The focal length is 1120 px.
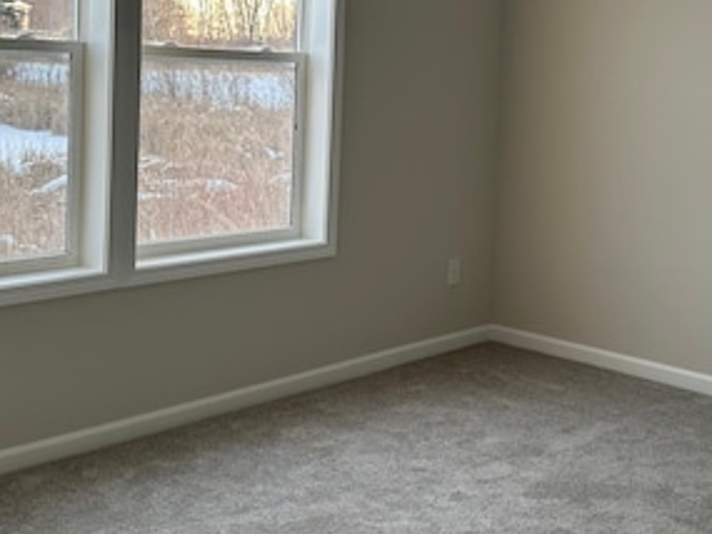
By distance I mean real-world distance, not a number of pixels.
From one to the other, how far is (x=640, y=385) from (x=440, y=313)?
3.13 ft

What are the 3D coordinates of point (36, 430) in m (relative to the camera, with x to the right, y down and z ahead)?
(-0.99, 0.50, 3.69)

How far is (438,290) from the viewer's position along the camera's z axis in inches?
198

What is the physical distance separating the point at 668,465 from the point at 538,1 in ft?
7.32

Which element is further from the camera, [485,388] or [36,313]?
[485,388]

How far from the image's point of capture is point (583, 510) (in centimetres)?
337

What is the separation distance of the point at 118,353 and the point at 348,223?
1125 millimetres

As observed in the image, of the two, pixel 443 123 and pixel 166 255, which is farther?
pixel 443 123

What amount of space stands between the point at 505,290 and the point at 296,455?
5.94ft

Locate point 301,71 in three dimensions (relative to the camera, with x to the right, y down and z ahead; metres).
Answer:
(-0.22, -0.78, 4.40)

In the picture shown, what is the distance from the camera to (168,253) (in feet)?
13.4

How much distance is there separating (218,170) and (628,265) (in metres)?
1.82

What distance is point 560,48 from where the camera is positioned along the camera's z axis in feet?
16.0

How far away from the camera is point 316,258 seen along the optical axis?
4.45 metres

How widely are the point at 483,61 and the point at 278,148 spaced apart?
117 cm

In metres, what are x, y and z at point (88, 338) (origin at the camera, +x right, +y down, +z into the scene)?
(-0.86, 0.22, 3.78)

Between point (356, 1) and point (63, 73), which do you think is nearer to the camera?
point (63, 73)

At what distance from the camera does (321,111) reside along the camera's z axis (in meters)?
4.40

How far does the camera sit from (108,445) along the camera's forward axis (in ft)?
12.7

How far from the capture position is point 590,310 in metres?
4.94

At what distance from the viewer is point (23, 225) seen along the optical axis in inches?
145
